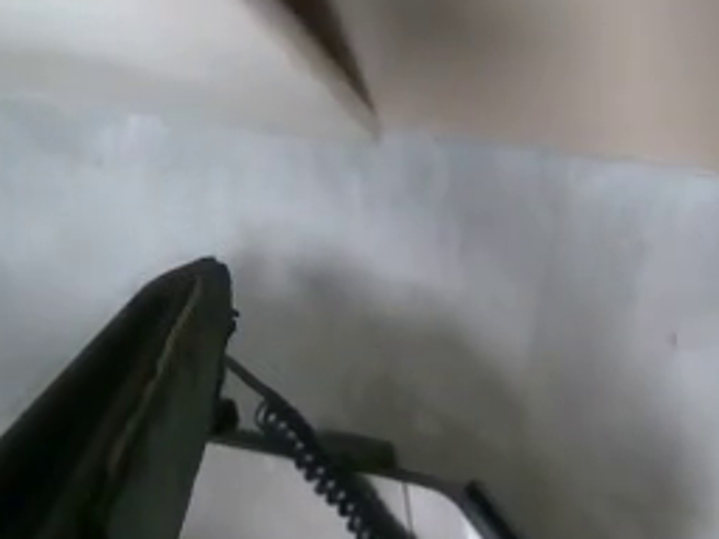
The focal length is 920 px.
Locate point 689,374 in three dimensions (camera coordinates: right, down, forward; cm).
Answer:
(25.4, 8.1, 68.0)

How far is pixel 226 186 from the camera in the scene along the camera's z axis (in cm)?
82.0

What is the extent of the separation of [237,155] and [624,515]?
44.0 cm

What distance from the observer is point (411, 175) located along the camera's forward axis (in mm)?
770

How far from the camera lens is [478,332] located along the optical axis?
2.417ft

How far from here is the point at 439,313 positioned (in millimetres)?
749

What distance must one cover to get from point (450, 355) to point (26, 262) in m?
0.39

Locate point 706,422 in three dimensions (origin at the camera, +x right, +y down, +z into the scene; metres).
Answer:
(0.265, 0.117, 0.671)

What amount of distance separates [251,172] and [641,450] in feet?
1.31

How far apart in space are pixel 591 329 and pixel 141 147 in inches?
16.58

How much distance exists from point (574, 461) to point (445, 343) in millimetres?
140

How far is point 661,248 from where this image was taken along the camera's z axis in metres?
0.70

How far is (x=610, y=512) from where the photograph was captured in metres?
0.69

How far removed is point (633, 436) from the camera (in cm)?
68.8

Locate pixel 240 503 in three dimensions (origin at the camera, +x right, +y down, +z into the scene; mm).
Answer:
(-65, 133, 532)

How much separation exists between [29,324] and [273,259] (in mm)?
229

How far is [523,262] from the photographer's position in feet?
2.40

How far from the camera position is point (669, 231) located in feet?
2.29
